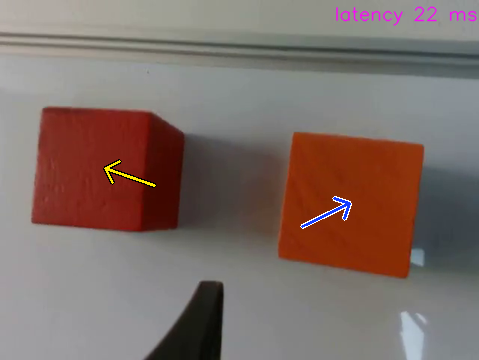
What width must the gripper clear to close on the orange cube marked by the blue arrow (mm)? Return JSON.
{"answer_mm": 48}

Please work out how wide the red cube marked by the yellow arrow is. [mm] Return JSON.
{"answer_mm": 69}

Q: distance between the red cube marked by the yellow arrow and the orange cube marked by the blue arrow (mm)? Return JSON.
{"answer_mm": 102}

